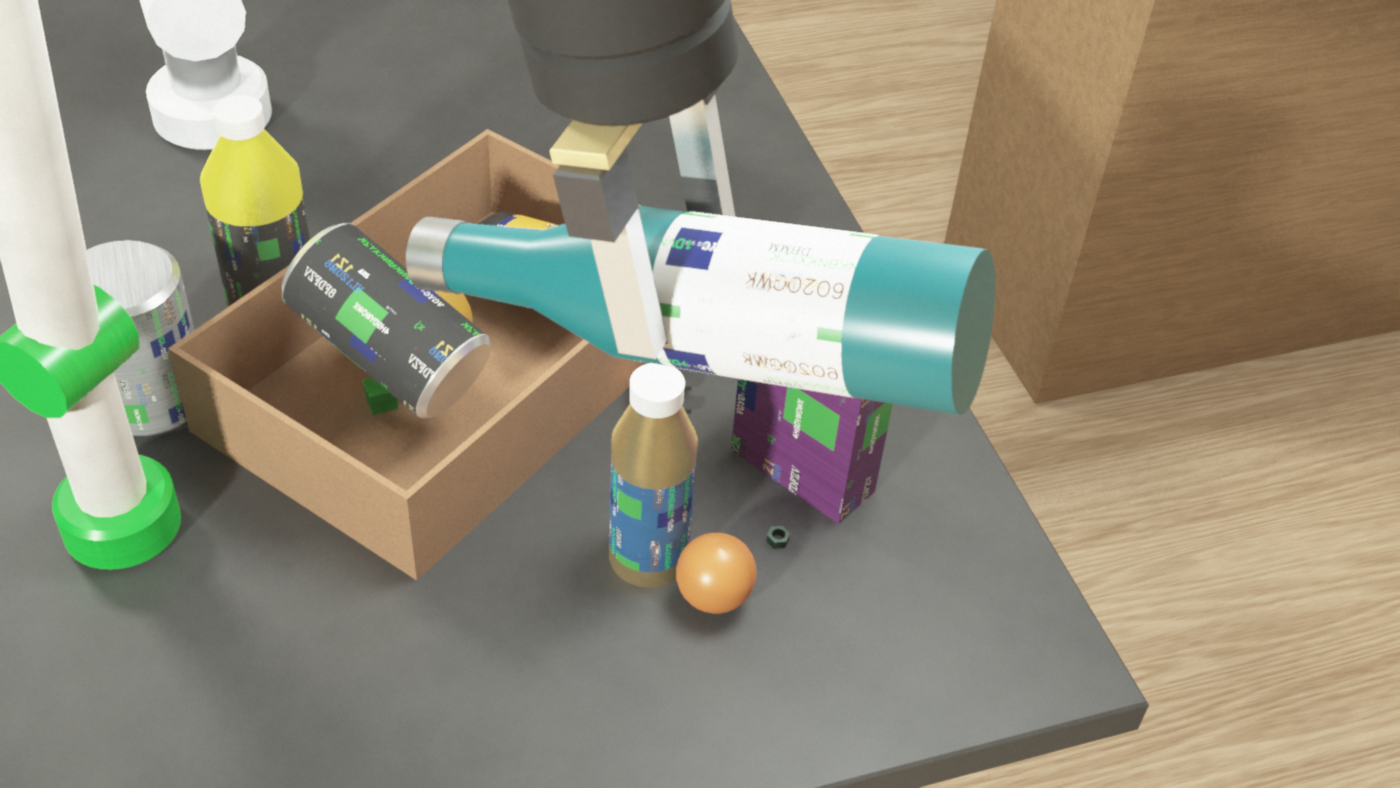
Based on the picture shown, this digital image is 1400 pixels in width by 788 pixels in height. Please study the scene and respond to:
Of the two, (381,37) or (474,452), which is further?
(381,37)

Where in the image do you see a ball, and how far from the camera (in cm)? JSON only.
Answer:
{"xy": [716, 573], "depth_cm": 90.6}

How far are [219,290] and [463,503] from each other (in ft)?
0.97

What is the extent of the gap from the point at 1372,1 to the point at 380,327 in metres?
1.23

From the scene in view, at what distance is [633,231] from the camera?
535 millimetres

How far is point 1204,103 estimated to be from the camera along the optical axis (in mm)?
1703

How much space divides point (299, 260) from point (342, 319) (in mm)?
46

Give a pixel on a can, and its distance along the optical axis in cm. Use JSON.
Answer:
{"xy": [385, 320], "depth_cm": 94.1}

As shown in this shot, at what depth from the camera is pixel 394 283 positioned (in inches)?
37.47

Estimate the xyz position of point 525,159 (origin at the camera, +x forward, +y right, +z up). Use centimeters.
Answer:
(113.2, -12.7, 17.1)

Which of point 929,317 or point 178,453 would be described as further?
point 178,453

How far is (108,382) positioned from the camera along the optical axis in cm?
86.4

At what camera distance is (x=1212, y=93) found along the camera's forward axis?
5.563 ft

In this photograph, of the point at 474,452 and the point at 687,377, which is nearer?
the point at 474,452

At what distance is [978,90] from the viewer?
198.4 cm

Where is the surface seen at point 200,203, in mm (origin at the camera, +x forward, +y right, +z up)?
(1184, -380, 145)

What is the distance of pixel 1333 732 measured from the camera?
5.473 ft

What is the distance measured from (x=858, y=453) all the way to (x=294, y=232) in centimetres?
40.2

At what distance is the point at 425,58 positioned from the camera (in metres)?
1.34
